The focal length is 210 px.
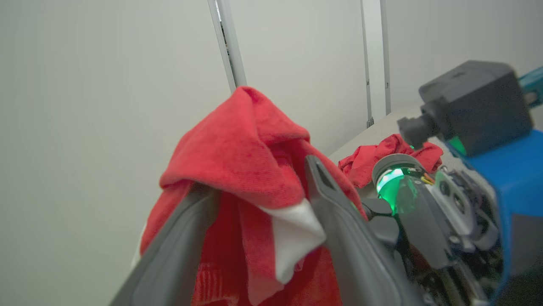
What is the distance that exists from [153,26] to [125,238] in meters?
0.569

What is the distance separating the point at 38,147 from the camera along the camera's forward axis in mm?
414

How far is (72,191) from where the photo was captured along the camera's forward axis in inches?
18.13

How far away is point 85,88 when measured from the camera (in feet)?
1.501

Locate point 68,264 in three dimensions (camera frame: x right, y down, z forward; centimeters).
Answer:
(-48.2, 28.0, 46.3)

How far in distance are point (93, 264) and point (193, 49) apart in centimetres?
63.8

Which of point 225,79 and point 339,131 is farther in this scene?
point 339,131

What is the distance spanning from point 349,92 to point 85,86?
1.246m

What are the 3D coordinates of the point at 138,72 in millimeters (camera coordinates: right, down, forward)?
(-344, -190, 528)

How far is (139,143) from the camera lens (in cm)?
54.7

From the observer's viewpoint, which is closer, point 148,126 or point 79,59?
point 79,59

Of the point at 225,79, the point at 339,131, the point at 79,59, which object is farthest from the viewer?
the point at 339,131

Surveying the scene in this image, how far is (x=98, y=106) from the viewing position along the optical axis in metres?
0.479

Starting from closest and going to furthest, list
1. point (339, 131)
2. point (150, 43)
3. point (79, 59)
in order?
point (79, 59)
point (150, 43)
point (339, 131)

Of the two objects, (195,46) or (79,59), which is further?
(195,46)

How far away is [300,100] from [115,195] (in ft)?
2.564

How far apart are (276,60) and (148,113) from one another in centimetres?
52.5

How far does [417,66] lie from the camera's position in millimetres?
1032

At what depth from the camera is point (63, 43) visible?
421 millimetres

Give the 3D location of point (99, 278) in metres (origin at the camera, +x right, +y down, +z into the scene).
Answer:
(-0.443, 0.341, 0.510)

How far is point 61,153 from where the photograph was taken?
0.441 meters

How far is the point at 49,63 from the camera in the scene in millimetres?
410

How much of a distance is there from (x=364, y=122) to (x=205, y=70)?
45.08 inches
